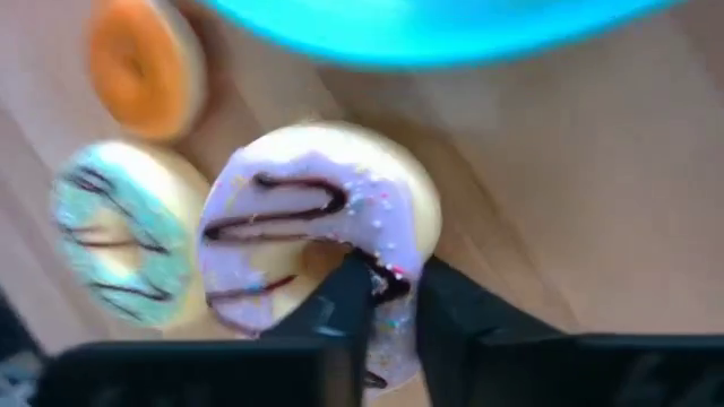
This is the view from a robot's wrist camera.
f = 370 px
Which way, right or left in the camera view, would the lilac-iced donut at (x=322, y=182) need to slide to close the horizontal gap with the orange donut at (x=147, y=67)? Left.
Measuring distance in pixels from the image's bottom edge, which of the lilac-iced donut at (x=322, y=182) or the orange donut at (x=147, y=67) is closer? The lilac-iced donut.
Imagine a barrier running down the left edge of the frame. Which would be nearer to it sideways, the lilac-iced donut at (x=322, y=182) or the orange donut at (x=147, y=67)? The orange donut.
